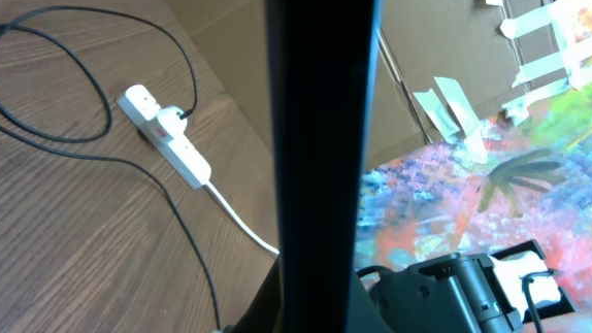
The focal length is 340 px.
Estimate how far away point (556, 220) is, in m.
1.142
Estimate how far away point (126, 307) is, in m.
0.403
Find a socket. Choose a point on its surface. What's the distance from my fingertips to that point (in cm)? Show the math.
Where the fingertips would meet: pixel (313, 266), depth ≈ 9.5 cm
Socket: pixel (158, 122), depth ≈ 53.9 cm
Forward = object depth - fingertip depth = 53.9 - 9.5 = 44.4 cm
Right of the fingertips ≈ -25.4 cm
Down from the fingertips ≈ -7.6 cm
Straight-line distance = √(forward² + right² + down²) = √(44.4² + (-25.4)² + (-7.6)²) = 51.7 cm
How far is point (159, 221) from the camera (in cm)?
51.1
